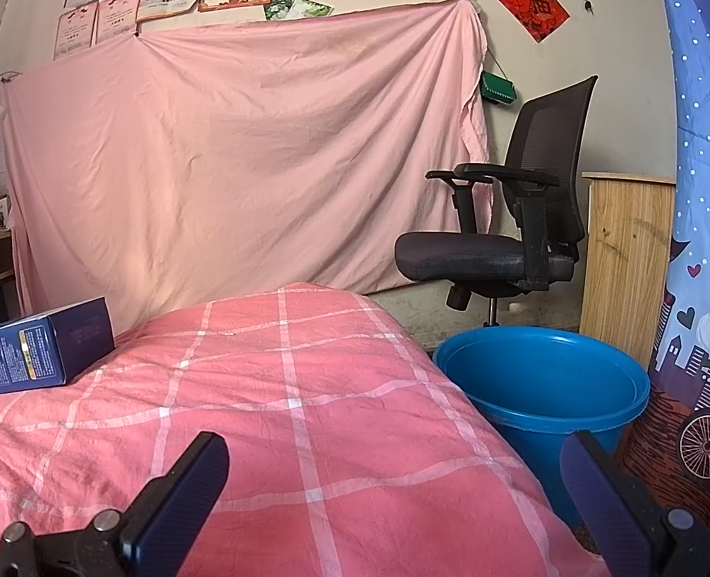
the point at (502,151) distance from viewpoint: 1.41 meters
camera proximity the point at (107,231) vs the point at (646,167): the point at (107,231)
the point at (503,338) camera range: 0.52 meters
